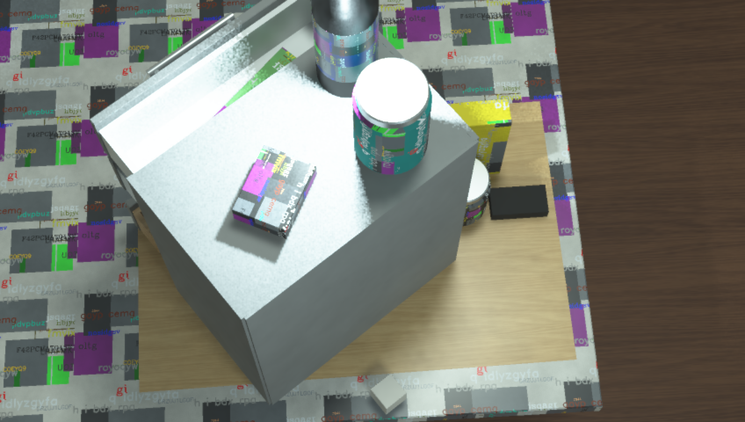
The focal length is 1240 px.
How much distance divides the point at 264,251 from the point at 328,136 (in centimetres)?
16.5

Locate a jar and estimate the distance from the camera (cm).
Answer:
(391, 116), 135.1 cm

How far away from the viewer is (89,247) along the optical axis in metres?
1.89

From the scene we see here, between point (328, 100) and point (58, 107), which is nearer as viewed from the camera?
point (328, 100)

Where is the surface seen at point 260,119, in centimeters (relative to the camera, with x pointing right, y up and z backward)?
(-13.6, 11.2, -150.2)

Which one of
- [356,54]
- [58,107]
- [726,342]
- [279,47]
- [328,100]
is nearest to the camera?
[356,54]

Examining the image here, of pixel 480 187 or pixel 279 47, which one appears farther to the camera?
pixel 480 187

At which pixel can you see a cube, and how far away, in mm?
(387, 394), 1769 mm

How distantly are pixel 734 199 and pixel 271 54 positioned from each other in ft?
4.90

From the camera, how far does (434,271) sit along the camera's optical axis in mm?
1846

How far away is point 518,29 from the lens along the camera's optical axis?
80.16 inches

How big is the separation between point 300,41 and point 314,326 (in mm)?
381

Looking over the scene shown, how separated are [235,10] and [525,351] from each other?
739 millimetres

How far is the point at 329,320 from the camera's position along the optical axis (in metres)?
1.66

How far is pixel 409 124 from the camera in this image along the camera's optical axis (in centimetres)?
136.1

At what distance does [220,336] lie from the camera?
5.731ft

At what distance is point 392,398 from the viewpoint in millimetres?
1766

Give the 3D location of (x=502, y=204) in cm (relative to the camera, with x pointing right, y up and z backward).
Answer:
(19.9, 1.0, -189.6)

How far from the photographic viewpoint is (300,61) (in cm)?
153.1
